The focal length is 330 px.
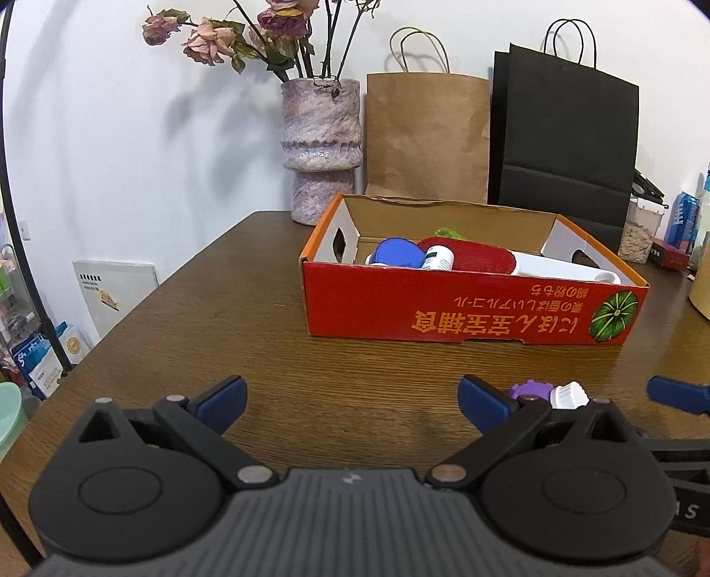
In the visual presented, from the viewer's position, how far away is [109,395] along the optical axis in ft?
0.665

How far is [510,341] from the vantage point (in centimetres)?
27.2

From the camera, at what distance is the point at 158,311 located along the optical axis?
1.008 ft

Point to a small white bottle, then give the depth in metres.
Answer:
(437, 258), 0.305 metres

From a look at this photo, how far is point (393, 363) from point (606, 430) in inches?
7.25

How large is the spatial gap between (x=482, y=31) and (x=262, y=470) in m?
0.654

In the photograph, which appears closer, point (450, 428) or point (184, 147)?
point (450, 428)

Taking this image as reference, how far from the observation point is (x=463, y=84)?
1.388 ft

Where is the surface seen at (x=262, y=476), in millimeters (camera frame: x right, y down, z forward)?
(-19, 37, 58)

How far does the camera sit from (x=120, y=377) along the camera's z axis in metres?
0.222

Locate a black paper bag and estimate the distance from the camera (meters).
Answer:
(564,147), 0.395 meters

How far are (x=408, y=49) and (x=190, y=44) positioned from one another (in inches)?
14.14

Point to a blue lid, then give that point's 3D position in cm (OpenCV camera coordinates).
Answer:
[397, 253], at (4.3, -4.2, 32.1)

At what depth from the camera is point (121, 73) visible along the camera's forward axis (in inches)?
20.09

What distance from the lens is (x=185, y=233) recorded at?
70.6 cm

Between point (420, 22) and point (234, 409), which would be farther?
point (420, 22)

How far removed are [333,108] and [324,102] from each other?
1.7cm

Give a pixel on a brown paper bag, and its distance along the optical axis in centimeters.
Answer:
[426, 138], 47.2 centimeters

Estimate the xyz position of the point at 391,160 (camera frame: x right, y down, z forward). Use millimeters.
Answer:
(61, -222, 509)

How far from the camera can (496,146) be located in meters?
0.469

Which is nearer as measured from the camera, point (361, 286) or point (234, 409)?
point (234, 409)
